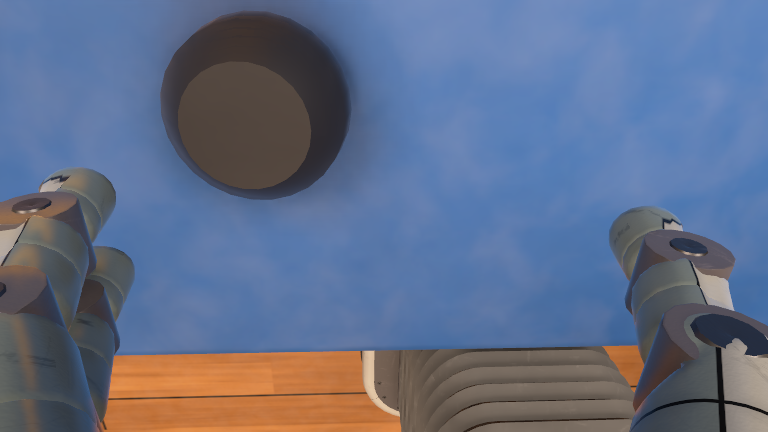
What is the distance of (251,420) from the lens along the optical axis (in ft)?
4.663

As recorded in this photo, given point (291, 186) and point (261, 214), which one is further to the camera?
point (261, 214)

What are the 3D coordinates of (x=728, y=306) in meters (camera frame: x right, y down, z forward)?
(0.068, 0.018, 0.092)

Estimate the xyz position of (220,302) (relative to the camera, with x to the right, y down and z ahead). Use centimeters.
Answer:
(-11.4, 6.0, 32.2)

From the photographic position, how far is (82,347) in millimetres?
93

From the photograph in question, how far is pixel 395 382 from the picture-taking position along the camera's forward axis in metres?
1.027

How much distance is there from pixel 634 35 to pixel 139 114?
279 millimetres

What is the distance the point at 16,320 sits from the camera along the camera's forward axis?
0.062 metres

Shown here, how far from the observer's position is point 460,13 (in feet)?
0.806

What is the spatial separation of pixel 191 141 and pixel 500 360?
1.841 ft

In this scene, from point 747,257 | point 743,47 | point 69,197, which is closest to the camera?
point 69,197

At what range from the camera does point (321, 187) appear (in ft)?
0.941

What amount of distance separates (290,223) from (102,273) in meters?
0.181

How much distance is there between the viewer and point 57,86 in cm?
25.3

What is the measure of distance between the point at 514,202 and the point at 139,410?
1.476 m

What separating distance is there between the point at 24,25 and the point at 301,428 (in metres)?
1.432

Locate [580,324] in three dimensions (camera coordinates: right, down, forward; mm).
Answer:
(147, 81, 346)

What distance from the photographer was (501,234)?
0.308 m

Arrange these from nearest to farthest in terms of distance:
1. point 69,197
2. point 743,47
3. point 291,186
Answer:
point 69,197, point 291,186, point 743,47

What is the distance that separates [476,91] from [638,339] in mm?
196

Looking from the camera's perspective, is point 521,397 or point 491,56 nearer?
point 491,56

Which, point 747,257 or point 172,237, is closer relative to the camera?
point 172,237

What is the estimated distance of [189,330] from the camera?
0.331 meters
